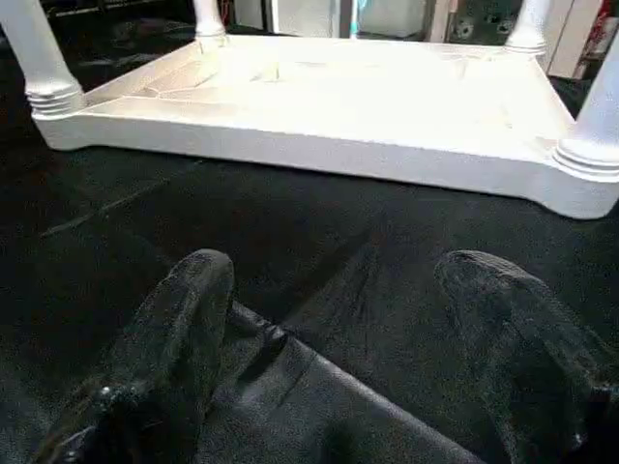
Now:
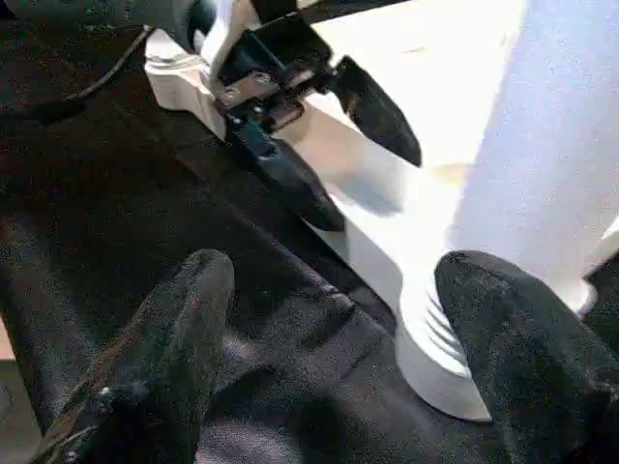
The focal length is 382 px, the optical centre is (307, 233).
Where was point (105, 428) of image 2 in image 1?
on the gripper
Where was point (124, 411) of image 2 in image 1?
on the gripper
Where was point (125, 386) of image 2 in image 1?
on the gripper
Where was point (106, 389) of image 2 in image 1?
on the gripper
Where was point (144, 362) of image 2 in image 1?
on the gripper
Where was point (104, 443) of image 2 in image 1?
on the gripper
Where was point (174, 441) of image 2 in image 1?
on the gripper
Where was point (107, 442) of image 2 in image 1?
on the gripper
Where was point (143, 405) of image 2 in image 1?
on the gripper
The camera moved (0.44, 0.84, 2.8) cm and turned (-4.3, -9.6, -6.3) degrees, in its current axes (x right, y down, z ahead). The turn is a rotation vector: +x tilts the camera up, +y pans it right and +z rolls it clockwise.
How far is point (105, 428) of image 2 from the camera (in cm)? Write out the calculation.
Same point in image 1: it moves with the camera, so can't triangulate
Estimated depth ≈ 6.0 cm
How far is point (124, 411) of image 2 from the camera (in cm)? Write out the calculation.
Same point in image 1: it moves with the camera, so can't triangulate
Estimated depth ≈ 6.1 cm
